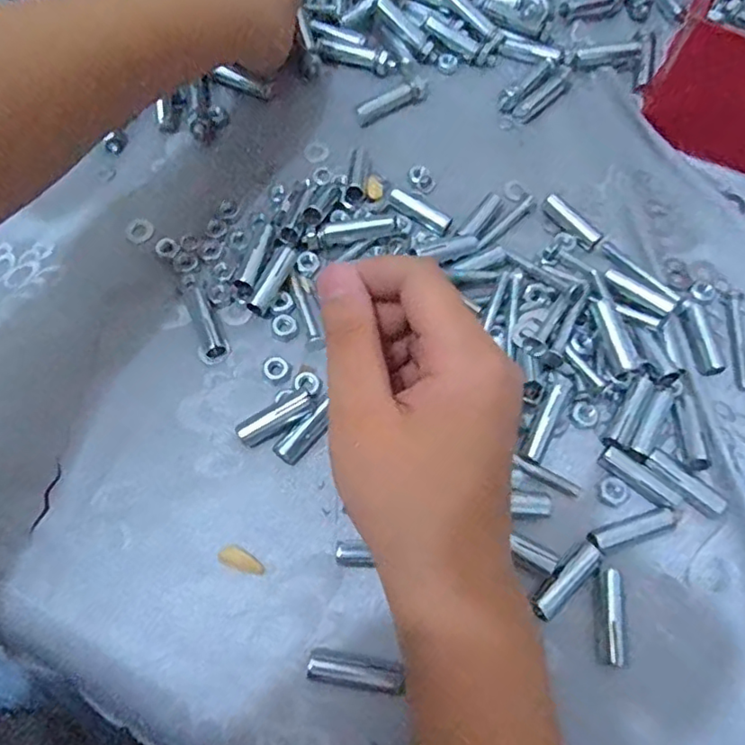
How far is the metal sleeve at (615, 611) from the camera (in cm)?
25.5
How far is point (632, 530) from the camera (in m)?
0.27
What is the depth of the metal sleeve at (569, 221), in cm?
34.4
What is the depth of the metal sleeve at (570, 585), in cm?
26.1
